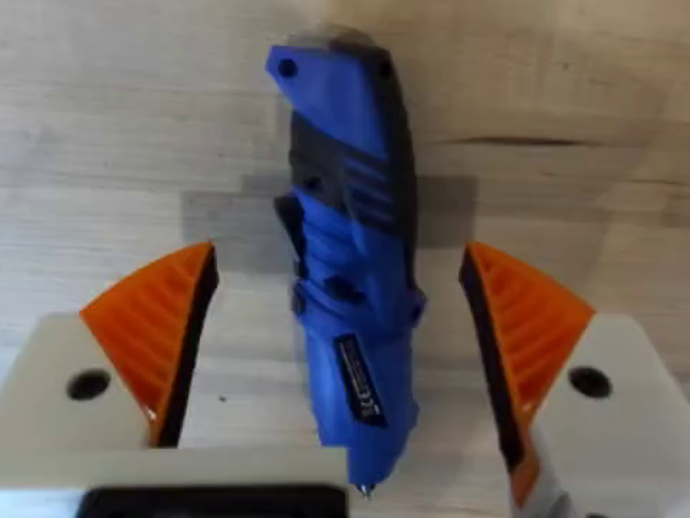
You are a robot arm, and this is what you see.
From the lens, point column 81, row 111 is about 211 mm away.
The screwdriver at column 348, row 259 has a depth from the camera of 201 mm.
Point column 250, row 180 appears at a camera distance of 226 mm.
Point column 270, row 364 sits 273 mm from the camera.
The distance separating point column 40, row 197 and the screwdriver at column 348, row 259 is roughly 141 mm.
